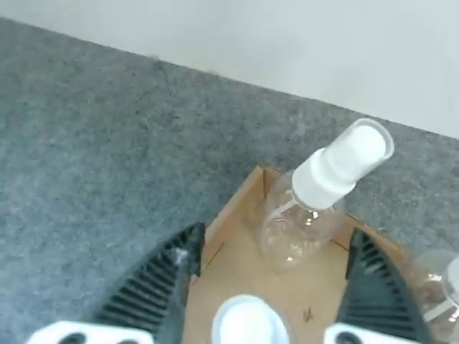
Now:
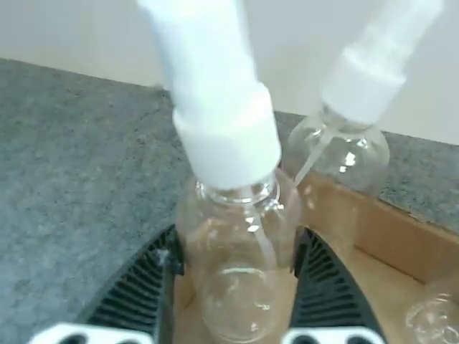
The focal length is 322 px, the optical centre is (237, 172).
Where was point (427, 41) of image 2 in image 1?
[412, 50]
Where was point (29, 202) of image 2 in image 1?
[54, 192]
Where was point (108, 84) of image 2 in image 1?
[102, 52]
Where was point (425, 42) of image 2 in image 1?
[410, 50]
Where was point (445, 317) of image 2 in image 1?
hidden
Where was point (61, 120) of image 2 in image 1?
[64, 99]
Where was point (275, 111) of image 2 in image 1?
[267, 89]
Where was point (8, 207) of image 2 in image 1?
[38, 197]
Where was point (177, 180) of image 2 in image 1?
[179, 169]
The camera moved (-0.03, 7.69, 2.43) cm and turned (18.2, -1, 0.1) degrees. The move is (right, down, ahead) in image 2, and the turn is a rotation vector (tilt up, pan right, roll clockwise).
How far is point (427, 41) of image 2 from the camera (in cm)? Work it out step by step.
Same point in image 1: (412, 50)
Lens distortion: small
With the camera's turn undone = (412, 50) rotated by (-18.2, 1, -0.1) degrees = (408, 157)
Parallax in y = 157 - 41 = 116 px
Pixels from centre = 157 - 172 = -15 px
Depth = (focal length · move down - pixels from centre · move ahead) / parallax = (322 · 7.69 - (-15) · 2.43) / 116 = (2476.18 - (-36.45)) / 116 = 2512.63 / 116 = 21.7 cm
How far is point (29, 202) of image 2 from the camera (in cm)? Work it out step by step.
Same point in image 1: (54, 192)
Lens distortion: small
With the camera's turn undone = (54, 192) rotated by (-18.2, 1, -0.1) degrees = (48, 300)
Parallax in y = 300 - 202 = 98 px
Pixels from centre = 300 - 172 = 128 px
Depth = (focal length · move down - pixels from centre · move ahead) / parallax = (322 · 7.69 - 128 · 2.43) / 98 = (2476.18 - 311.04) / 98 = 2165.14 / 98 = 22.1 cm
